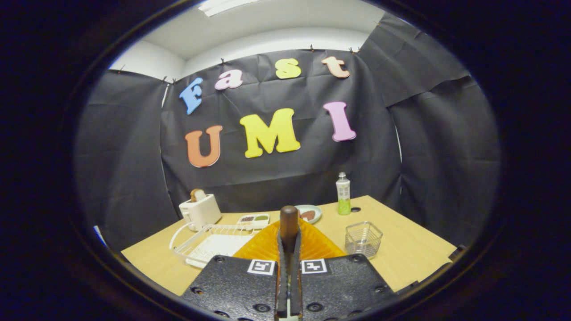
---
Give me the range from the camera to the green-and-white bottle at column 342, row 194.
0.572 meters.
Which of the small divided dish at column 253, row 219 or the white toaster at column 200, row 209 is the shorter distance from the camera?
The white toaster.
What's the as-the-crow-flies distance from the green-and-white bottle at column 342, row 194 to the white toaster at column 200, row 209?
0.630 meters.
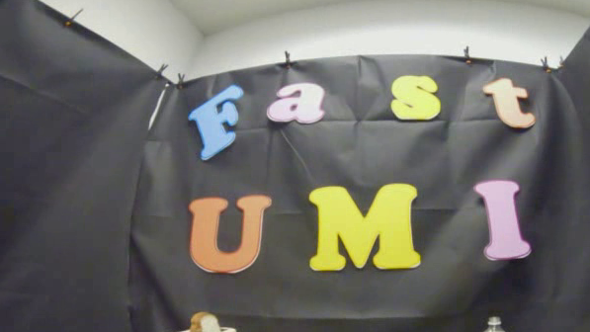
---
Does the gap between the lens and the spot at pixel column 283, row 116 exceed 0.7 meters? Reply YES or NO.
YES.
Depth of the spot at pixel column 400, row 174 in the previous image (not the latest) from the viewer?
0.810 meters.
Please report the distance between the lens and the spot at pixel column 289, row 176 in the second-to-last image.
0.866 meters.
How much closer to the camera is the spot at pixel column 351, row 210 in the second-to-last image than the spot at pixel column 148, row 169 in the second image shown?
0.617 meters.
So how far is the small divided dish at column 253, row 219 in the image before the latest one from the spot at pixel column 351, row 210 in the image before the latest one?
0.468 meters.
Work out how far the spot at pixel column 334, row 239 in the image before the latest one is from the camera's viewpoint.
0.387 meters.
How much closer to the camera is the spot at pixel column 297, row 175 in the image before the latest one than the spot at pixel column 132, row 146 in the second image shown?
0.325 meters.
